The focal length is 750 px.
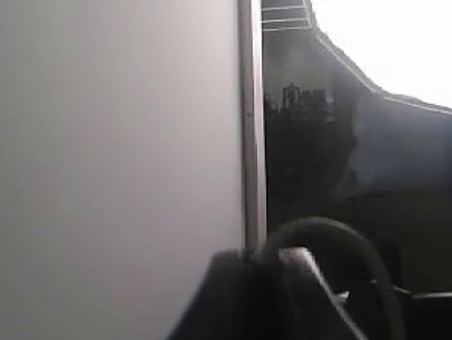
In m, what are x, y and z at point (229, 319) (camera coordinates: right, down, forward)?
(0.000, 0.018, 0.094)

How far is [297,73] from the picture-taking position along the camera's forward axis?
3503mm

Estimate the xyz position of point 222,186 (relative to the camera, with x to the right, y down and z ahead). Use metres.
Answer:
(-0.005, 0.029, 1.344)

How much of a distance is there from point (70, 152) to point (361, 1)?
94.3cm

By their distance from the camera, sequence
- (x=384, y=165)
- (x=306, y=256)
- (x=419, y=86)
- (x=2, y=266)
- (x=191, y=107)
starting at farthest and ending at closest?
(x=384, y=165)
(x=419, y=86)
(x=191, y=107)
(x=2, y=266)
(x=306, y=256)

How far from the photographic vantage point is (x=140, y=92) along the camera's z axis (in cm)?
104.6

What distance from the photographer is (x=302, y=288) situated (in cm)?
10.1

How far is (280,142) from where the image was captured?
354.2 centimetres

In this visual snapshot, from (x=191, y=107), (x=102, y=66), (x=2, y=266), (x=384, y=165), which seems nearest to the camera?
(x=2, y=266)

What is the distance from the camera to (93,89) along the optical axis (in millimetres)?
938

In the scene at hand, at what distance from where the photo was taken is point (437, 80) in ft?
5.435

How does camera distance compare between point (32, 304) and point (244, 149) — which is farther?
point (244, 149)

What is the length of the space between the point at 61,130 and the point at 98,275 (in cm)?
21.1

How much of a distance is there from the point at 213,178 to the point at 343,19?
1.941ft

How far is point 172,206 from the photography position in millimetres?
1167

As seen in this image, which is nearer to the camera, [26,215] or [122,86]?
[26,215]

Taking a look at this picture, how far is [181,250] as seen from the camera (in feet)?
3.963

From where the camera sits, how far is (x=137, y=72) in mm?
1033

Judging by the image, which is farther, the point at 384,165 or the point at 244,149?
the point at 384,165

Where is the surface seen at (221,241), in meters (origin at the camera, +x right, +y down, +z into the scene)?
(-0.008, 0.127, 1.356)

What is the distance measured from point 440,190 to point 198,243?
7.477ft

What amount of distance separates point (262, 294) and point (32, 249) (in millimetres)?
788

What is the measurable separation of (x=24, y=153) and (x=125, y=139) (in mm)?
207
